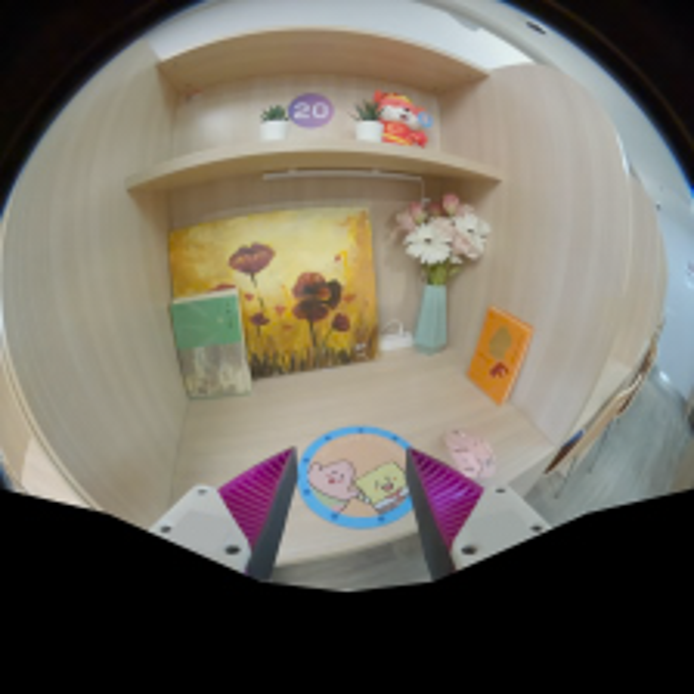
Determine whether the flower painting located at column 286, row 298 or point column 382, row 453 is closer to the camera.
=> Point column 382, row 453
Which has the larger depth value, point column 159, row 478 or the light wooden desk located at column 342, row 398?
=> The light wooden desk located at column 342, row 398
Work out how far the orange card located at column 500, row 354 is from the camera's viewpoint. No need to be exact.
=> 21 in
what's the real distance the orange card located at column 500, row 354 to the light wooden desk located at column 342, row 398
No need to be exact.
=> 15 in
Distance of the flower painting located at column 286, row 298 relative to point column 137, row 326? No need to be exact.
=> 14 in
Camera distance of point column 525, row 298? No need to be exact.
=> 19 in
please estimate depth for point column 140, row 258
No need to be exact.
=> 15 in
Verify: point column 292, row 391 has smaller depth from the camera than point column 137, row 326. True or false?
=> False
